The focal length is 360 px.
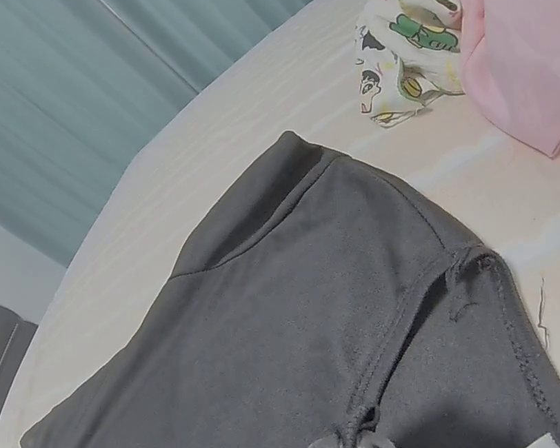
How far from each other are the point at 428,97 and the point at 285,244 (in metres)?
0.148

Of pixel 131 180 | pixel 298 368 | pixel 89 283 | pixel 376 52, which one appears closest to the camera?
pixel 298 368

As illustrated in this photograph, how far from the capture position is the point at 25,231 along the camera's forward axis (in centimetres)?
238.3

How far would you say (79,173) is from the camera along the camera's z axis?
203.3cm

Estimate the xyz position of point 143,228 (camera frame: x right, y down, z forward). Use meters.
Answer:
(-0.229, 0.005, 0.593)

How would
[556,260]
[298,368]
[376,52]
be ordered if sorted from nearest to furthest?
1. [556,260]
2. [298,368]
3. [376,52]

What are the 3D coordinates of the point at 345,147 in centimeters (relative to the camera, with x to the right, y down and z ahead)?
(5.1, -6.2, 28.4)

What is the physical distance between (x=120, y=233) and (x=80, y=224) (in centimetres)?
191.6

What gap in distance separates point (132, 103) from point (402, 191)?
71.04 inches

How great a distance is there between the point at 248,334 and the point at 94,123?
6.382 ft

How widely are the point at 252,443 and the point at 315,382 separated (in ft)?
0.150

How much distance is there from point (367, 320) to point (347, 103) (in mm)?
241

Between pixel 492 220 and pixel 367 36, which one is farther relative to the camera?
pixel 367 36

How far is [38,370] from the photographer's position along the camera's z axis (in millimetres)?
629

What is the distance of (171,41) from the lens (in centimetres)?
146.2

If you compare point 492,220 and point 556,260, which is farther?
point 492,220

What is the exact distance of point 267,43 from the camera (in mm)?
1007

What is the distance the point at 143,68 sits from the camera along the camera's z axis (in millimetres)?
1571

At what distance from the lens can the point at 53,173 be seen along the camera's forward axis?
2046 mm

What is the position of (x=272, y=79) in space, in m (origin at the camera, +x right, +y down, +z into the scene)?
(-0.018, -0.255, 0.620)

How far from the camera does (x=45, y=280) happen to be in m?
2.480

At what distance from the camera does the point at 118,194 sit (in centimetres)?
112.2
